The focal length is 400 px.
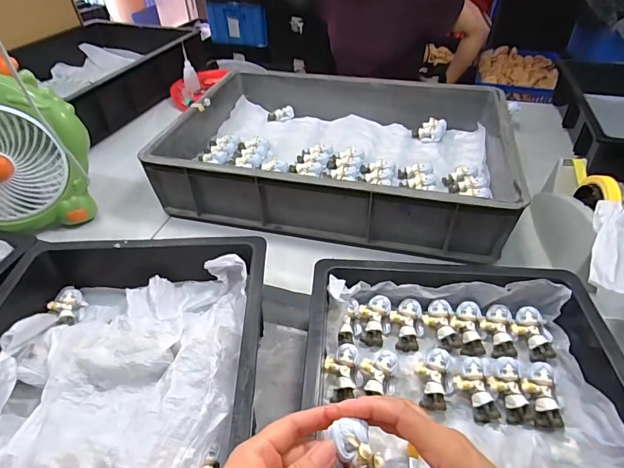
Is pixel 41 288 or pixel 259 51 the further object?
pixel 259 51

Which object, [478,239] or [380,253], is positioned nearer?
[478,239]

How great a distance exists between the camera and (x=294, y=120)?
2.967 feet

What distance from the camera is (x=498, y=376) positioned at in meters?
0.416

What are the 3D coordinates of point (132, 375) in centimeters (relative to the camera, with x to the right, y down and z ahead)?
(-20.5, 16.2, 45.0)

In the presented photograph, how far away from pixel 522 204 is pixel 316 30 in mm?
2027

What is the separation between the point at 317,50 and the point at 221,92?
1.588m

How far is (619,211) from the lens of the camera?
0.473 meters

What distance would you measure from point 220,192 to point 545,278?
1.561 ft

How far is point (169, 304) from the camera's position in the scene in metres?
0.505

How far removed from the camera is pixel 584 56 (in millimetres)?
1725

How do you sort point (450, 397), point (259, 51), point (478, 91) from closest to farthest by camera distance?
point (450, 397) → point (478, 91) → point (259, 51)

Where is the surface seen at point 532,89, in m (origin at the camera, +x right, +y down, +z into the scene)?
(1.027, -0.675, 1.849)

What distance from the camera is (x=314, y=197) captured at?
61.5 cm

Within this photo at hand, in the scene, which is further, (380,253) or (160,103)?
(160,103)

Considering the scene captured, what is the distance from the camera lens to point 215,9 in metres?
2.447

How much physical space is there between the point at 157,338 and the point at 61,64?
3.704 ft

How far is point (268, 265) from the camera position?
61.0cm

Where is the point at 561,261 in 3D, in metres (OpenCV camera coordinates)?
(0.363, 0.040, 0.575)

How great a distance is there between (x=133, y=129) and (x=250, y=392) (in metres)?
0.809

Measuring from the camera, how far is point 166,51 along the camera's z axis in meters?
1.046

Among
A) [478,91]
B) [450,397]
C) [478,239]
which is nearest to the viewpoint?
[450,397]

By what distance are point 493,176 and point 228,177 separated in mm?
443
